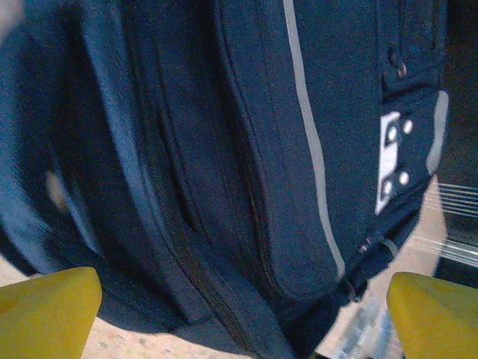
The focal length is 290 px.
Would advancing the gripper 50 millimeters along its pointing direction carry the fingertips beyond the point level with the bag near <243, 149>? Return JSON.
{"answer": false}
How should the gripper move laterally to back off from the grey strip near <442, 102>: to the right or to the left? Return JSON.
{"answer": "left"}
Which way, left or right, should the bag near <243, 149> be dragged across the image to reach the grey strip? Return JSON.
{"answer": "right"}
Which is it for the bag near <243, 149> to reach the grey strip: farther from the camera, or closer to it? Return JSON.
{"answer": "farther"}
